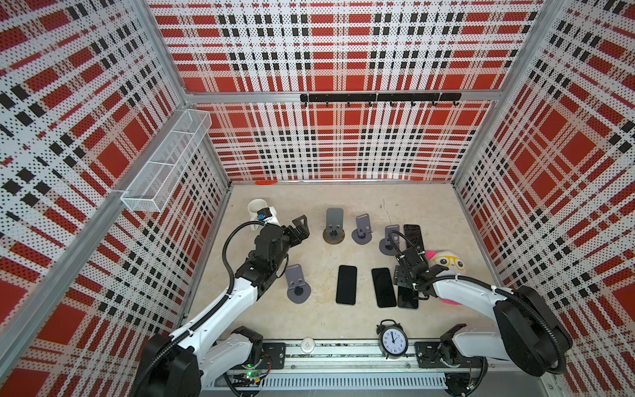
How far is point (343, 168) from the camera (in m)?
1.249
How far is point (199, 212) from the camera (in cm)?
103.9
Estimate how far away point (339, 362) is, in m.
0.742
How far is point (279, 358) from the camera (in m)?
0.739
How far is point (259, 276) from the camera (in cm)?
58.4
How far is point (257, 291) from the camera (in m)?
0.567
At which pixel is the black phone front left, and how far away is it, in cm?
(346, 291), 87.6 cm
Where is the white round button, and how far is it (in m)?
(307, 344), 0.762 m
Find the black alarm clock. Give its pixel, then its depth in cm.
(394, 342), 75.0 cm
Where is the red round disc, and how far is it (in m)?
(263, 183), 1.273 m
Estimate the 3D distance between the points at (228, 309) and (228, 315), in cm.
1.1
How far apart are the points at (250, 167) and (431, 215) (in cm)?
90.1
